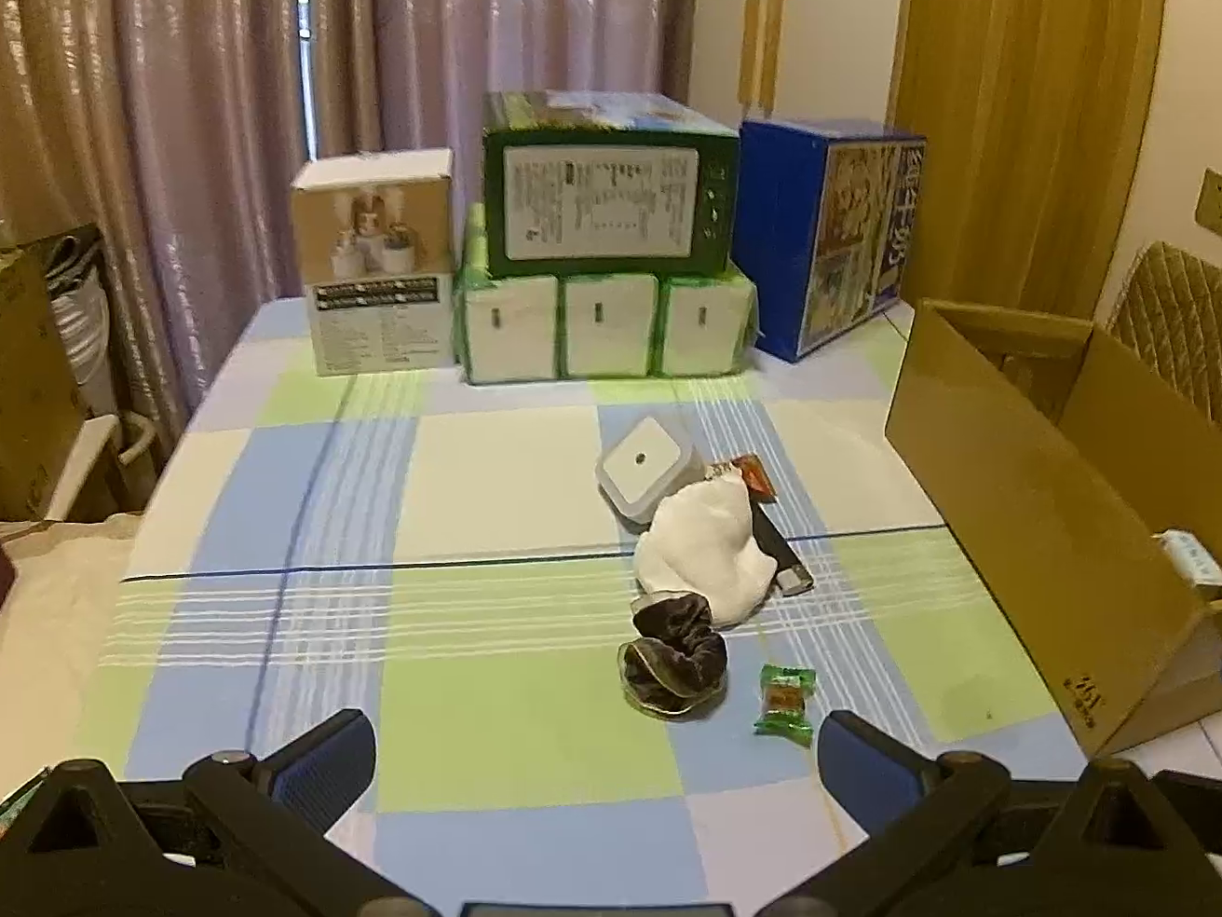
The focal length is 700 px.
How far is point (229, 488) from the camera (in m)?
0.476
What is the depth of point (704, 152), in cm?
48.2
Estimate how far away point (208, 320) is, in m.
1.414
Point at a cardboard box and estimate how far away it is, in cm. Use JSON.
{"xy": [1053, 454], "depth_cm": 34.7}
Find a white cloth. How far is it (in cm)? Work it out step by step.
Pixel: (697, 547)
Endpoints: (675, 492), (728, 626)
Span in the image = √((728 - 675)² + (626 - 492)²) = 144 px
Actual span ≈ 8.4 cm
Distance from the camera = focal length × actual span / span in the image = 700 × 8.4 / 144 = 40.8 cm
